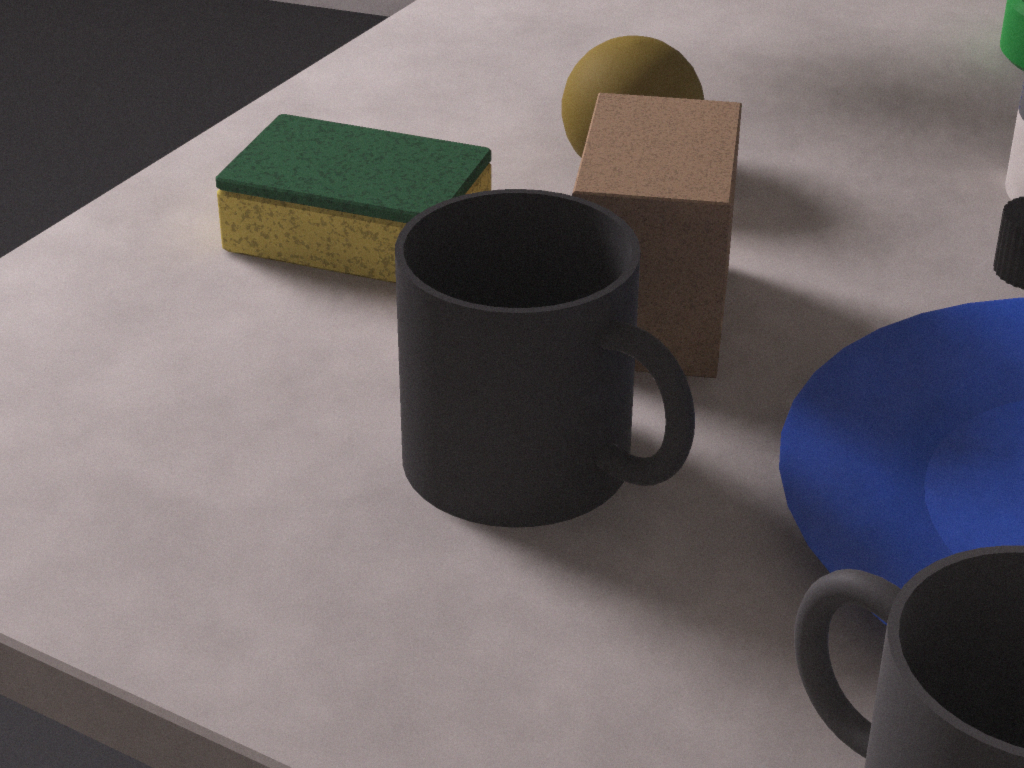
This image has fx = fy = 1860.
measured distance the point at x=1005, y=540 to the mug located at x=526, y=375 ... 0.18 metres.
depth reading for the point at x=812, y=629 ... 0.54 metres.
the mug located at x=526, y=375 depth ... 0.63 metres.
the box located at x=670, y=210 camera depth ... 0.70 metres.
camera-to-sponge located at x=338, y=192 distance ... 0.79 metres.
the point at x=455, y=640 camera range ... 0.61 metres.
